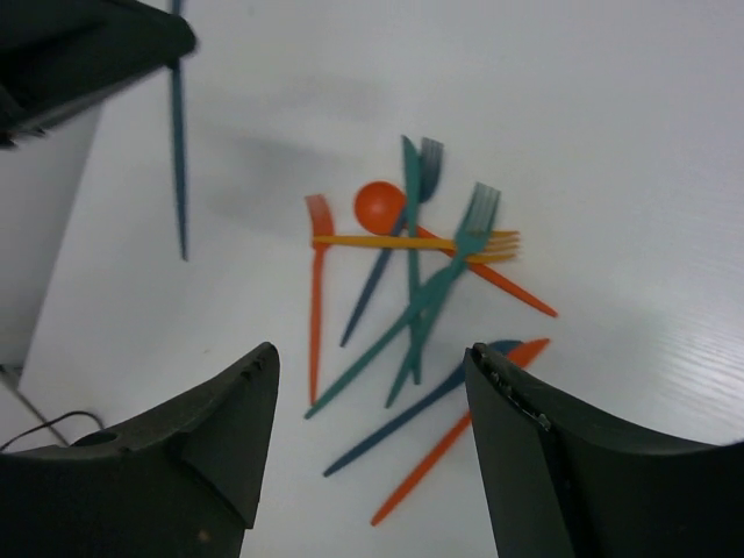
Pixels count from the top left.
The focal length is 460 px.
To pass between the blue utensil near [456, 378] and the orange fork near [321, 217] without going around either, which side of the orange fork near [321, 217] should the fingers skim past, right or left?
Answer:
right
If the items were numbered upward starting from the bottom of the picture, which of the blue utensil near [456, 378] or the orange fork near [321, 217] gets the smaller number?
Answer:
the blue utensil
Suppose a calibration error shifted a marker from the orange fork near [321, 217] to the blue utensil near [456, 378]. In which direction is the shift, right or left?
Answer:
right
